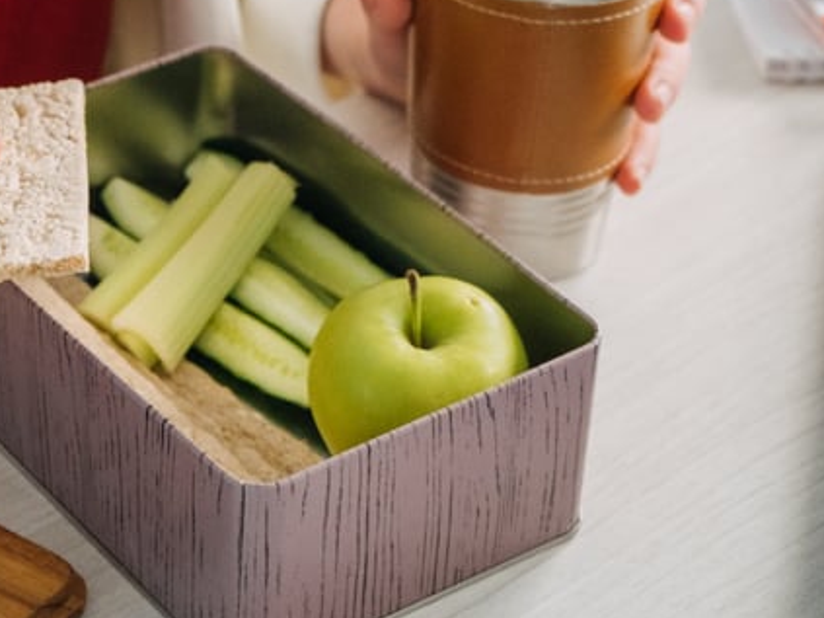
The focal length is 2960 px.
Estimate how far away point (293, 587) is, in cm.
80.4
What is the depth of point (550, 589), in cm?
84.8
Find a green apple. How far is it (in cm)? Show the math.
Pixel: (406, 355)
Edge pixels: (308, 396), (509, 314)
Span in pixels = √((509 − 308)² + (396 − 314)²) = 217 px
Actual span ≈ 6.1 cm
Distance = focal length × actual span ÷ span in pixels = 2960 × 6.1 ÷ 217 = 83.2 cm
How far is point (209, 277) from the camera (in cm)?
89.1
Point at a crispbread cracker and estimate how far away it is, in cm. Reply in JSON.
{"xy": [18, 190], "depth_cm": 85.2}
